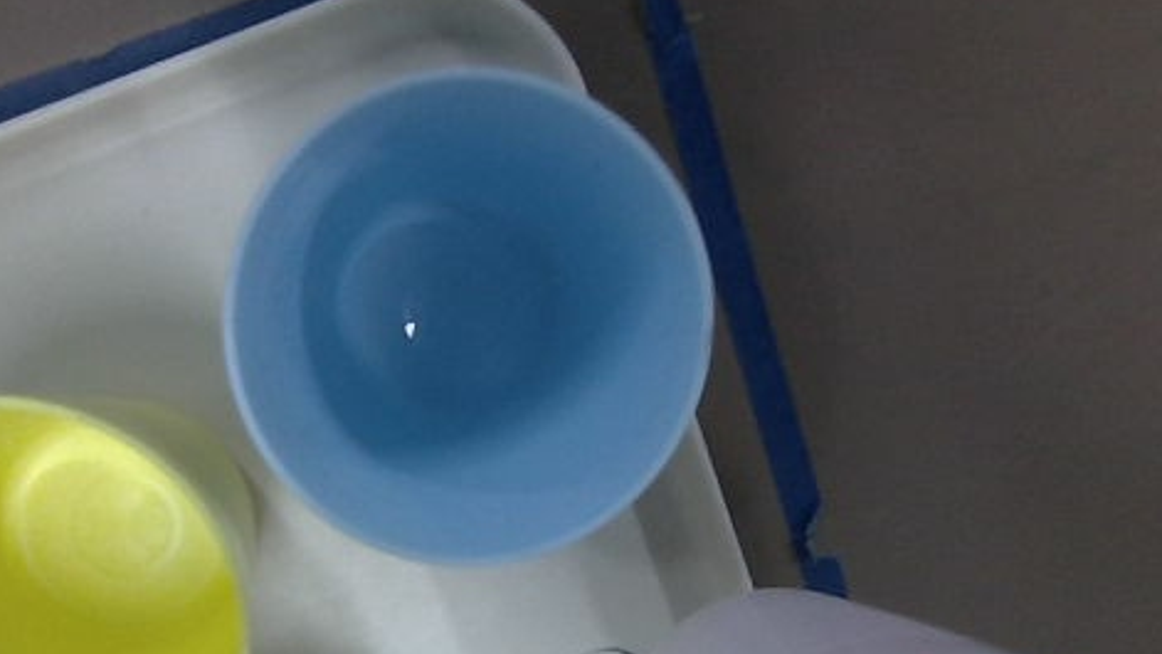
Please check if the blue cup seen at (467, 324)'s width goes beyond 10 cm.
No
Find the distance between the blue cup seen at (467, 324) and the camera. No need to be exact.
25 cm
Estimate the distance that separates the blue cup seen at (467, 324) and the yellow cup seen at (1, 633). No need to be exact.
11 cm
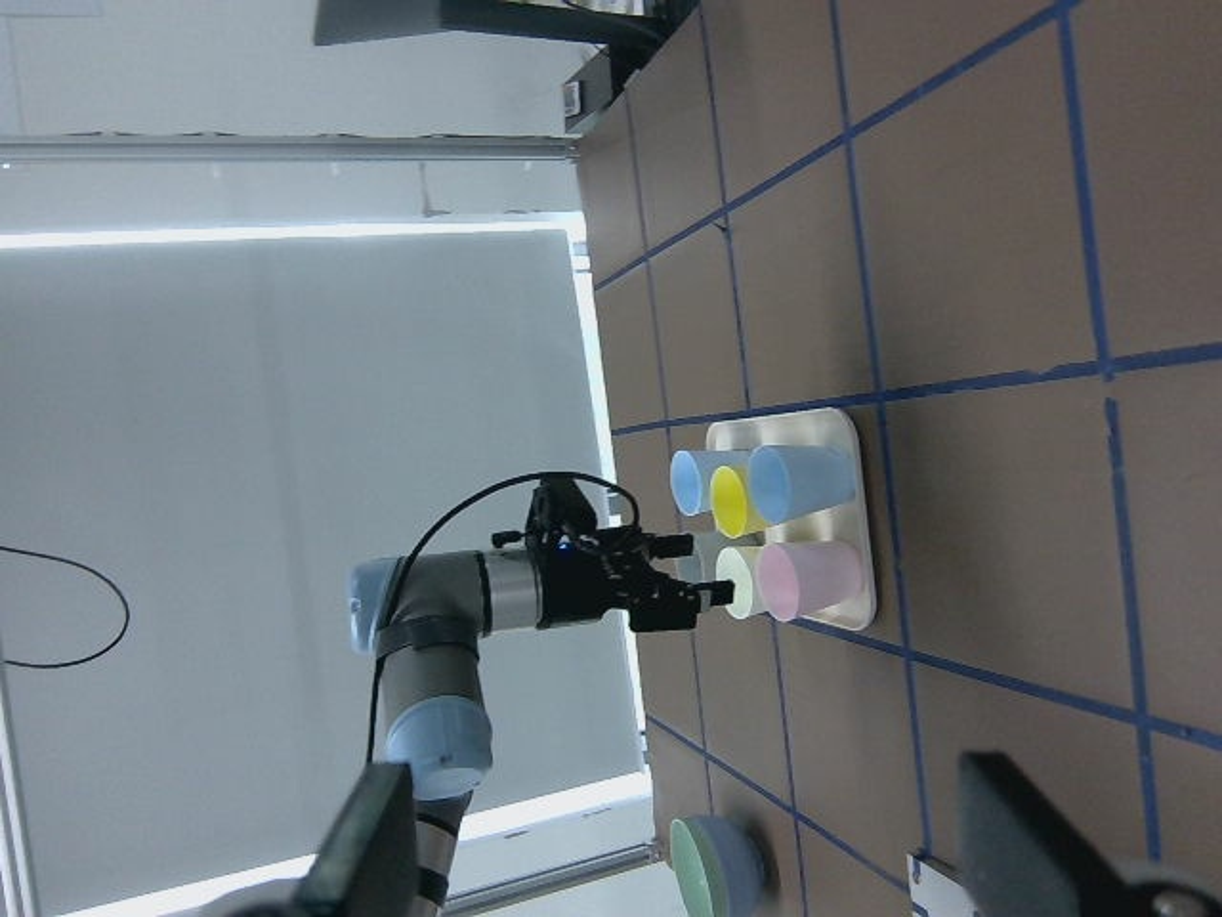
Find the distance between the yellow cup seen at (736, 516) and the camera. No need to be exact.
95 cm
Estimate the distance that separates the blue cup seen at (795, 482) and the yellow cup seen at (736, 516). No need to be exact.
14 cm
